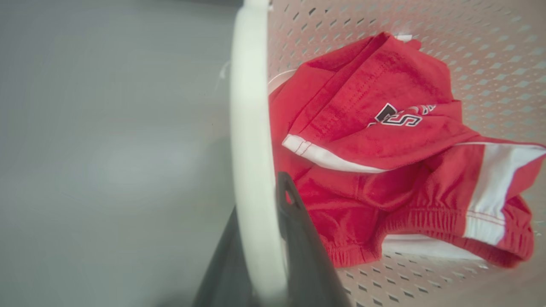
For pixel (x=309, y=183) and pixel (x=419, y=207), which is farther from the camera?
pixel (x=309, y=183)

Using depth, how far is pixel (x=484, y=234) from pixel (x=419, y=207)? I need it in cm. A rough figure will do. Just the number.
4

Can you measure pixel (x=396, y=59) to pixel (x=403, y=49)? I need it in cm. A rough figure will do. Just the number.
1

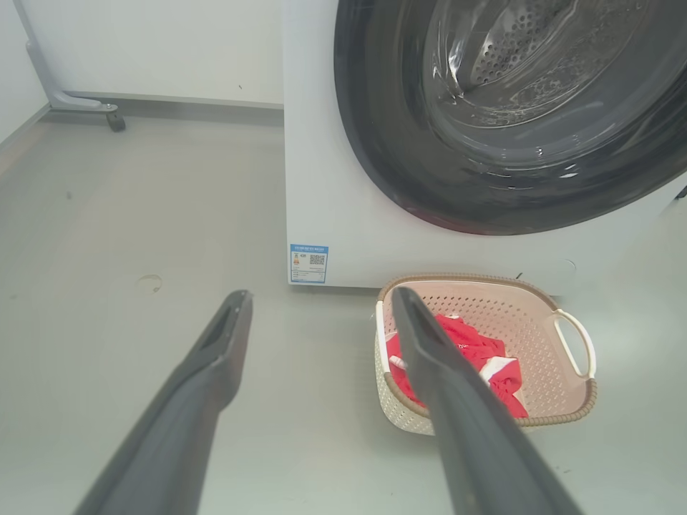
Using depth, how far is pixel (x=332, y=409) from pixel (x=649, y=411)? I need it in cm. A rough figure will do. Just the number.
59

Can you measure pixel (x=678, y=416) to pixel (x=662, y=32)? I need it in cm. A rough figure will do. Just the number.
66

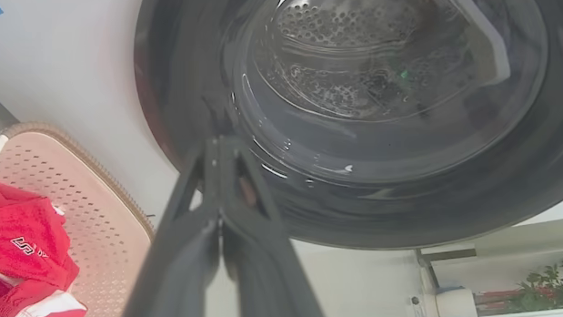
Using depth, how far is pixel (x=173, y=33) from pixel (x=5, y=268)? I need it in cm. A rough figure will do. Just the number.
32

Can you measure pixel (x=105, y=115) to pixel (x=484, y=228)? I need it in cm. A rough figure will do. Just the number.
48

